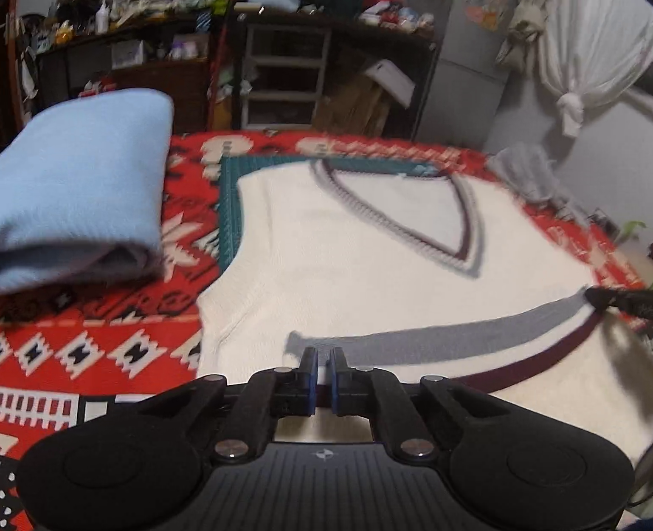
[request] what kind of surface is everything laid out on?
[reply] it's all on a surface covered with a red patterned cloth.
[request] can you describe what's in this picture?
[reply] a black gripper faces a cream sleeveless knit vest with grey and maroon stripes, with a folded light blue fabric beside it and a cluttered room behind.
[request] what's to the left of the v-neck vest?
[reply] a folded light blue piece of fabric is to the left of the vest.
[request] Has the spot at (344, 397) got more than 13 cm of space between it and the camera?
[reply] No.
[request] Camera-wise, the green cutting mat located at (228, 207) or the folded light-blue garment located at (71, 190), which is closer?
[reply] The folded light-blue garment.
